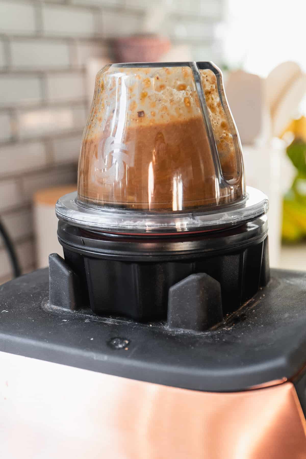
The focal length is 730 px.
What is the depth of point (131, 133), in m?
0.40
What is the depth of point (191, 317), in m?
0.39
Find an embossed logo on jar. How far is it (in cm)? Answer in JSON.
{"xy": [116, 161], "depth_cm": 40.0}
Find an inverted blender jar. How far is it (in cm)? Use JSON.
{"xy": [158, 191], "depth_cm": 39.4}
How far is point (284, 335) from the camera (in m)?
0.38
